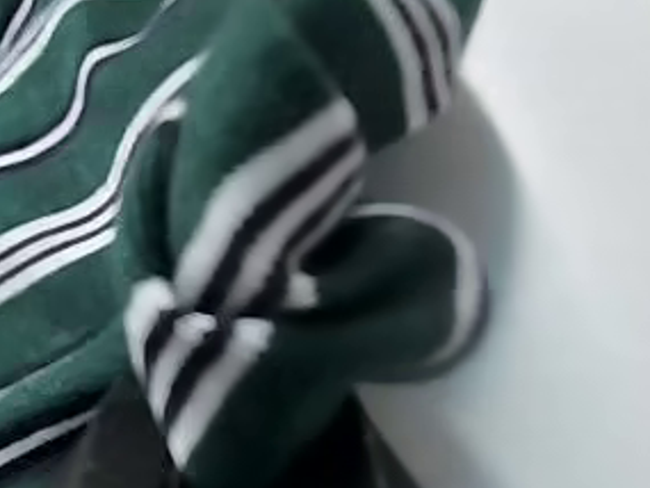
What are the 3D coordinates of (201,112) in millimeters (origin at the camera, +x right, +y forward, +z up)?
(-12, 68, 13)

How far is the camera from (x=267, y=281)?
0.065 metres

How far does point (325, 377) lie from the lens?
6.7 centimetres

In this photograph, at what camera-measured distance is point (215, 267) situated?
63mm

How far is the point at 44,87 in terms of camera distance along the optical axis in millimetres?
112

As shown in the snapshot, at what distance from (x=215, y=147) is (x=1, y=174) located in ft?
0.192

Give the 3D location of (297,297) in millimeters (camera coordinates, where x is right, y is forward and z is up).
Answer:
(-3, 67, -5)

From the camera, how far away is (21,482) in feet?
0.254

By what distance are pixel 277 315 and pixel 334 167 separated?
15 millimetres

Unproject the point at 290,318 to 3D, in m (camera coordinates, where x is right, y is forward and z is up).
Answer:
(-0.003, 0.066, -0.007)

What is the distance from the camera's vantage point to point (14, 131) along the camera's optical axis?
0.360 ft

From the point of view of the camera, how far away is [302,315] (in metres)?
0.067

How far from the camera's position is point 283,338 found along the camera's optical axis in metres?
0.064

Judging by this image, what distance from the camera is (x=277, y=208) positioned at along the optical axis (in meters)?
0.064
